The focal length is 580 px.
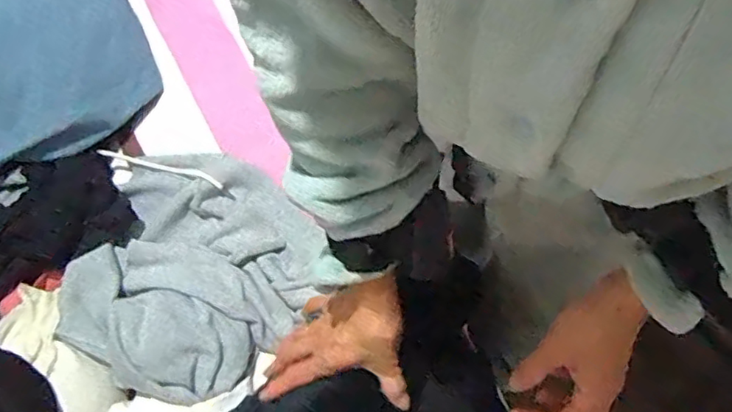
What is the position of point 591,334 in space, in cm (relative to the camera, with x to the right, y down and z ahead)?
(16.4, 9.3, 41.7)

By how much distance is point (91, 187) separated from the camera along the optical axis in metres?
0.65

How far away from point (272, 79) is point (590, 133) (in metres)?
0.20

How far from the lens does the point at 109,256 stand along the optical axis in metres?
0.62

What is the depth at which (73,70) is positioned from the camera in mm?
661

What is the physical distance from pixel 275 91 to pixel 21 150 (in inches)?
15.17

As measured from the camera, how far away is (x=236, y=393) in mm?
597

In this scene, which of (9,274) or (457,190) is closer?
(457,190)

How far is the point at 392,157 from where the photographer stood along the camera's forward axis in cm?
39.9

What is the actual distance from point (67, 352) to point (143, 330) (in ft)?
0.25

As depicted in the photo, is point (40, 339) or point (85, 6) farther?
point (85, 6)

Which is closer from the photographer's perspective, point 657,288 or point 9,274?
point 657,288

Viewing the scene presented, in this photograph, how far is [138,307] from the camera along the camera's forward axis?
587 millimetres

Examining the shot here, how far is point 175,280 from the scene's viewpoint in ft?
2.06

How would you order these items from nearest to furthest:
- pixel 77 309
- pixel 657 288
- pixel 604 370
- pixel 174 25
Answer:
pixel 657 288 < pixel 604 370 < pixel 77 309 < pixel 174 25

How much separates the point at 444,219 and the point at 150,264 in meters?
0.32

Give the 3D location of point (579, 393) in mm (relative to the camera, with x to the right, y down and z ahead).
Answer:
(156, 138, 421)

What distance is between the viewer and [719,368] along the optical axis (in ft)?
4.46

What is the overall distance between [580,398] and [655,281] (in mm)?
109

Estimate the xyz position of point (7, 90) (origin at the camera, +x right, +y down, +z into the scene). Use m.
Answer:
(-0.362, -0.117, 0.601)

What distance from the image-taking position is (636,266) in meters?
0.38

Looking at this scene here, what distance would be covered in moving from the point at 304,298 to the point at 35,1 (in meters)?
0.45

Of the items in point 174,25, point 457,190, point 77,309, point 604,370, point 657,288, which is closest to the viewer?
point 657,288
